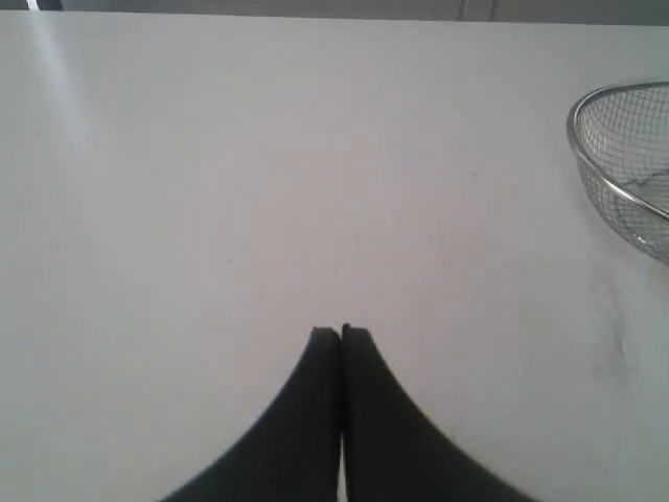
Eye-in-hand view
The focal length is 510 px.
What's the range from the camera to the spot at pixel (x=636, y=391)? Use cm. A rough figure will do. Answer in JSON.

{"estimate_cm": 26}

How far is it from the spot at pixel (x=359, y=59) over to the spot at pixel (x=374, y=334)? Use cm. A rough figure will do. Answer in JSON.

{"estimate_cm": 38}

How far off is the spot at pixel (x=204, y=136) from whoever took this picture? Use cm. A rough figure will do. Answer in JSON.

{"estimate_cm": 44}

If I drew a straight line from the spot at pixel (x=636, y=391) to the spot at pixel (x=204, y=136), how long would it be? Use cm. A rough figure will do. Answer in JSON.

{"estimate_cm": 36}

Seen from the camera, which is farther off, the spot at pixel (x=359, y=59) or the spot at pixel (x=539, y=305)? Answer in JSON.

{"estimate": "spot at pixel (x=359, y=59)"}

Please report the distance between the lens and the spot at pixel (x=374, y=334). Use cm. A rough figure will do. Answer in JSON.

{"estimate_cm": 28}

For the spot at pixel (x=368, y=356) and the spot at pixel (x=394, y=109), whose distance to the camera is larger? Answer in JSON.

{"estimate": "spot at pixel (x=394, y=109)"}

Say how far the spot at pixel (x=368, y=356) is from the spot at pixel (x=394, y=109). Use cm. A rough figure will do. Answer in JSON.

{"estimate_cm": 41}

